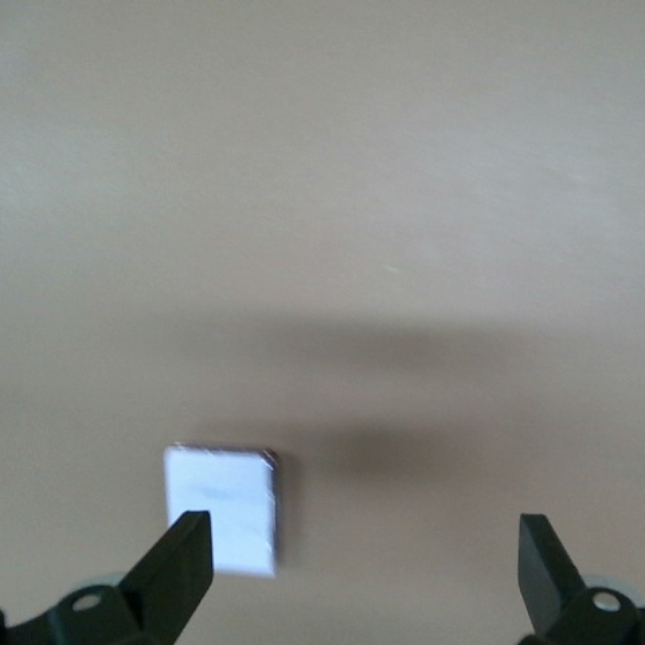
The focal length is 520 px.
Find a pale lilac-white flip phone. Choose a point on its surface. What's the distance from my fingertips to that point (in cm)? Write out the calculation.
Where the fingertips would meet: pixel (366, 525), depth: about 16.4 cm
Pale lilac-white flip phone: pixel (222, 508), depth: about 35.7 cm
Forward = object depth - fingertip depth = 35.7 - 16.4 = 19.3 cm
Right of the fingertips: about -11.2 cm
Down from the fingertips: about 6.2 cm
Straight-line distance = sqrt(forward^2 + right^2 + down^2) = sqrt(19.3^2 + (-11.2)^2 + 6.2^2) = 23.2 cm
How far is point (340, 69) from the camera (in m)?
0.32
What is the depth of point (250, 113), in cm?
32.9
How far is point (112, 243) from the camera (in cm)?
35.0
